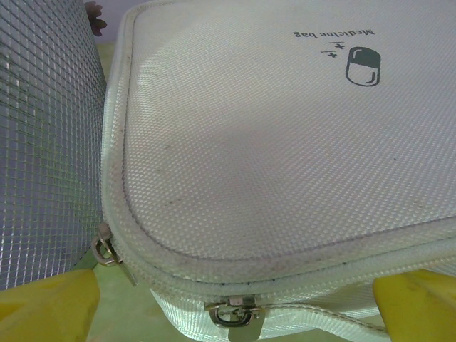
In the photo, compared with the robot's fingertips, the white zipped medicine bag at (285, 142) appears higher.
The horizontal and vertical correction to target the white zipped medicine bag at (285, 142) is 2 cm to the right and 4 cm up.
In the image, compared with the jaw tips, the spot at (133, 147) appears higher.
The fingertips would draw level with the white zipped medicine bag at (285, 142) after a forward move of 3 cm.
